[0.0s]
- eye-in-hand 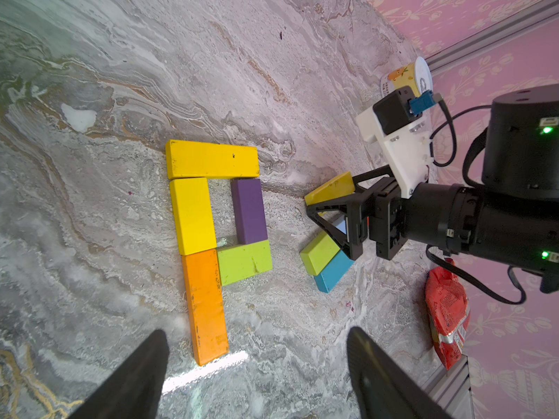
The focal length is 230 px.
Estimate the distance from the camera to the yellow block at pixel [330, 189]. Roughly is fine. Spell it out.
Three hundred twenty millimetres.
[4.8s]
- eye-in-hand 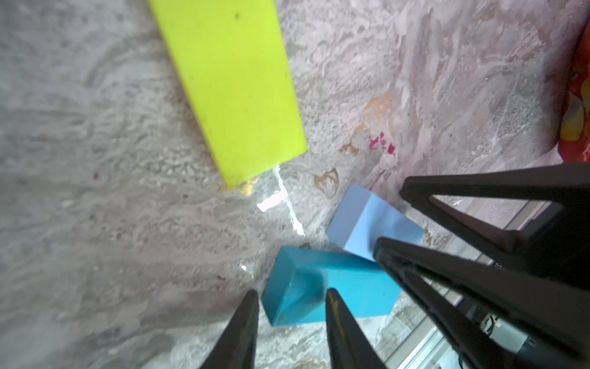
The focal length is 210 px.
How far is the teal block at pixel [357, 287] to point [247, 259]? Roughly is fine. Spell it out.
Sixty-one millimetres.
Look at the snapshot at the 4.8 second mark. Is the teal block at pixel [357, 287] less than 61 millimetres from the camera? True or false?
False.
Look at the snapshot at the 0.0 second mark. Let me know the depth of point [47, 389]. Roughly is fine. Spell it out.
One hundred thirty-eight millimetres.
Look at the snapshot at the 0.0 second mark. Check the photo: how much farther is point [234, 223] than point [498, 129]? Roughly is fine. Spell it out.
Sixty millimetres.
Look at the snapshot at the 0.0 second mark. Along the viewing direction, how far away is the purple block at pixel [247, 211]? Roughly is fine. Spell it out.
Two hundred thirty-four millimetres.
